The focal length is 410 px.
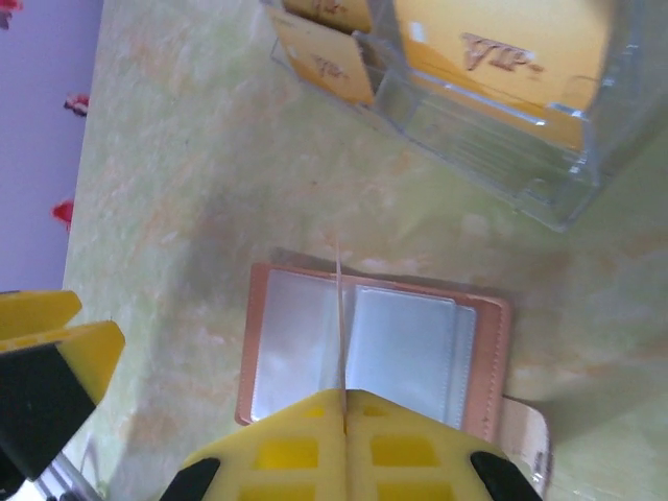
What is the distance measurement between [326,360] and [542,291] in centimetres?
12.3

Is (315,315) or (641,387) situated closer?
(641,387)

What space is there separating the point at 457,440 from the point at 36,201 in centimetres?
73.2

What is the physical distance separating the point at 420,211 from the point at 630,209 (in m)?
0.090

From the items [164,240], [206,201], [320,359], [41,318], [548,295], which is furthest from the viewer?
[164,240]

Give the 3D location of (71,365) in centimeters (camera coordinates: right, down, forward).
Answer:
(-11.6, 5.0, 17.6)

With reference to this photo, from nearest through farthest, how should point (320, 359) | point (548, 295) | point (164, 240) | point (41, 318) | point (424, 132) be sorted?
point (548, 295)
point (424, 132)
point (320, 359)
point (41, 318)
point (164, 240)

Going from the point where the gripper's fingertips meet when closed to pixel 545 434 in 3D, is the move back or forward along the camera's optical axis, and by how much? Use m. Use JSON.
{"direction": "forward", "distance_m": 0.067}

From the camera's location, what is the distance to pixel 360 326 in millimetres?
222

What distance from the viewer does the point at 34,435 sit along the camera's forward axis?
16.7 cm

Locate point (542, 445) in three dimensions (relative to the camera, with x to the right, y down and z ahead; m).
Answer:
(0.082, 0.077, 0.161)

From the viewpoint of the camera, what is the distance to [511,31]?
129mm

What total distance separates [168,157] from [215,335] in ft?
0.642

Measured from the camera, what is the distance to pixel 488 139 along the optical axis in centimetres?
19.0

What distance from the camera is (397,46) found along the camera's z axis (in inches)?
7.06

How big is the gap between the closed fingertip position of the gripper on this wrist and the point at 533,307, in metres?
0.112

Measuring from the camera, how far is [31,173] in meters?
0.607

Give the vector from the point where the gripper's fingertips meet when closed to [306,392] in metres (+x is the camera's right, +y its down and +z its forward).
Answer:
(-0.020, 0.049, 0.151)

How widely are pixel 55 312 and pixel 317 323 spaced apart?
0.181m

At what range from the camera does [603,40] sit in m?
0.109

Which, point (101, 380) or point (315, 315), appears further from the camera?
point (315, 315)

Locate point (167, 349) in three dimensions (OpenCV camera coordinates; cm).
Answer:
(-15.1, 8.7, 36.0)

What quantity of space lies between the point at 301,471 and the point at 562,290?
0.141 m

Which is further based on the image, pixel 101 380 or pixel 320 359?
pixel 320 359

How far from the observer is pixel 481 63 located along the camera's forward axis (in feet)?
0.487

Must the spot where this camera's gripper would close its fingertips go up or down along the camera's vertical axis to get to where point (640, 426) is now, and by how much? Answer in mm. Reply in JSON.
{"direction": "down", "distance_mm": 25}

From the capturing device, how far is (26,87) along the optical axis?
0.600 meters
